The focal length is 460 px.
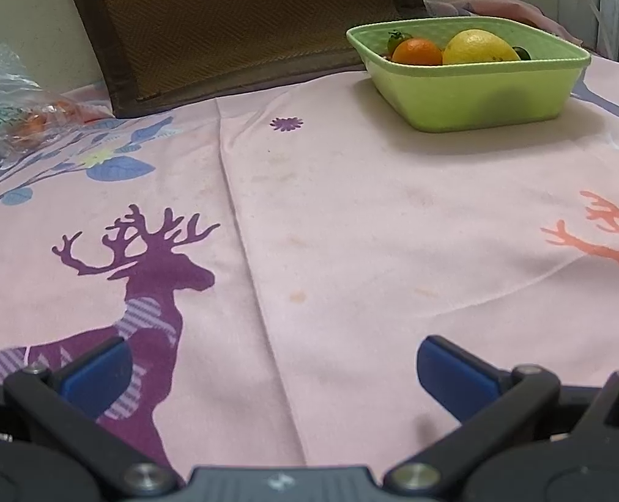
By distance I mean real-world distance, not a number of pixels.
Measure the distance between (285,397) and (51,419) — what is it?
0.355 ft

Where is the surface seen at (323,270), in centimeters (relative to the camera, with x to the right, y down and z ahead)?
(0.7, 1.0, 21.8)

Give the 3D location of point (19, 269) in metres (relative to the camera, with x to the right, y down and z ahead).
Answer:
(-0.185, 0.013, 0.250)

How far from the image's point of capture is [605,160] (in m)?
0.260

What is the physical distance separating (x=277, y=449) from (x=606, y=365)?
0.445ft

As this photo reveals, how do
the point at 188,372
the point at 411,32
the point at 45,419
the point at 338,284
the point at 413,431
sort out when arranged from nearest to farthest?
the point at 45,419
the point at 413,431
the point at 188,372
the point at 338,284
the point at 411,32

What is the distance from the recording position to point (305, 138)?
0.329 m

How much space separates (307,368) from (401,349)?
0.126 ft

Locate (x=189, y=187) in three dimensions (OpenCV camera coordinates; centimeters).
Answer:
(-8.0, -4.3, 29.5)

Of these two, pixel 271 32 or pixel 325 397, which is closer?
pixel 325 397

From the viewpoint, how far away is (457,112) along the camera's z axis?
0.977 feet

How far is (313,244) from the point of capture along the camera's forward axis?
23.4 centimetres

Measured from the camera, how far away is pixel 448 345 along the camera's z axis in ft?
0.429

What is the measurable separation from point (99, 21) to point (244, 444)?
485mm

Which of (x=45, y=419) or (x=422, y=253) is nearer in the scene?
(x=45, y=419)

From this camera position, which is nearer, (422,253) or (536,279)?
(536,279)

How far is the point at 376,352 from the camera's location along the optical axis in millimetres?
179

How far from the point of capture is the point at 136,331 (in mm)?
201

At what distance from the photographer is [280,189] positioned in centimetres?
27.8

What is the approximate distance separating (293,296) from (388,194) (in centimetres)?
9.2

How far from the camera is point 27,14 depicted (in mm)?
407

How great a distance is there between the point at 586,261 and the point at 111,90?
51.1 cm

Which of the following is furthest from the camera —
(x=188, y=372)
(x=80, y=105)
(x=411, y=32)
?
(x=80, y=105)
